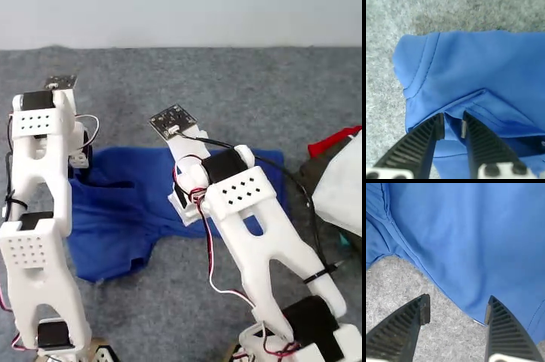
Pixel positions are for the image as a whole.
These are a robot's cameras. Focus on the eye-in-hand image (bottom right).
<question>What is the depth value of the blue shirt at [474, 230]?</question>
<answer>Approximately 19.6 cm.</answer>
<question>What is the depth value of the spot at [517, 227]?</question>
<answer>Approximately 19.9 cm.</answer>
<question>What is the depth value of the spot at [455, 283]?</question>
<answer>Approximately 20.8 cm.</answer>
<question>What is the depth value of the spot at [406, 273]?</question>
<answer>Approximately 20.2 cm.</answer>
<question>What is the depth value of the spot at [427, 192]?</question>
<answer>Approximately 18.2 cm.</answer>
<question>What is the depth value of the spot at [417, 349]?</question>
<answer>Approximately 22.8 cm.</answer>
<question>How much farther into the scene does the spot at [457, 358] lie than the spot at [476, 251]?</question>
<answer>Approximately 3.4 cm.</answer>
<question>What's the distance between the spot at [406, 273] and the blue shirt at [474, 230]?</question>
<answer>Approximately 8.4 cm.</answer>
